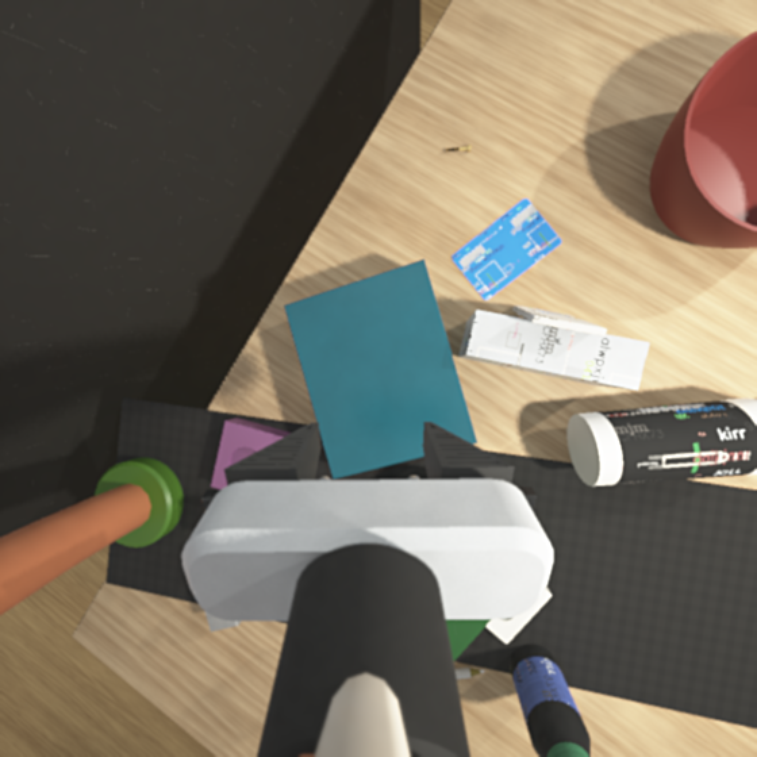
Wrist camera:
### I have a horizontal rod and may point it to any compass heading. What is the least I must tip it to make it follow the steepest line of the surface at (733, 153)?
roughly 0°

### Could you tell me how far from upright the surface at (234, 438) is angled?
roughly 90°

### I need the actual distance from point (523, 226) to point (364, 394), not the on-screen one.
roughly 0.214 m

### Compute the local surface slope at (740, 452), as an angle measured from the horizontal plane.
roughly 8°

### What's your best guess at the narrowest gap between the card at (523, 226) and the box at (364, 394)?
roughly 0.030 m

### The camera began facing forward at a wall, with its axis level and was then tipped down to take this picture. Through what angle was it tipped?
roughly 82°

